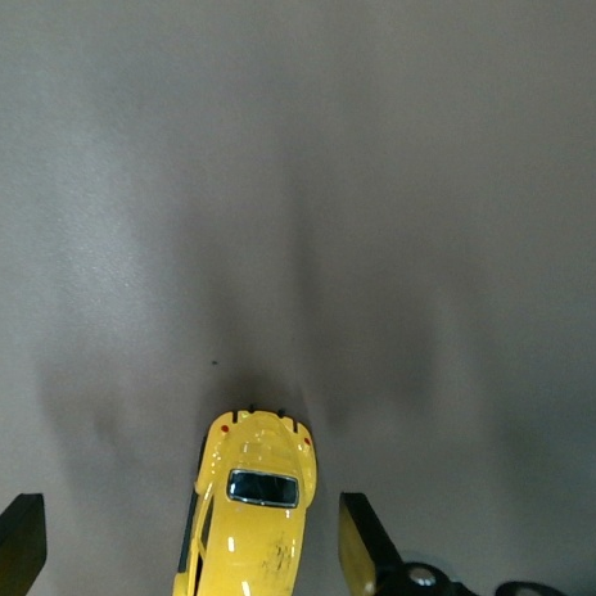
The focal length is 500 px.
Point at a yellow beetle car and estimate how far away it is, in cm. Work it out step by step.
Position in the image: (253, 493)
Edges: (190, 506), (304, 529)
Apparent size = sqrt((304 - 190)**2 + (529 - 506)**2) = 116 px
Physical size ~ 4.2 cm
Distance = focal length * physical size / apparent size = 500 * 4.2 / 116 = 18.1 cm
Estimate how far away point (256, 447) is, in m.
0.17
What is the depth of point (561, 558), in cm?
21.7
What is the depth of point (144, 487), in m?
0.20
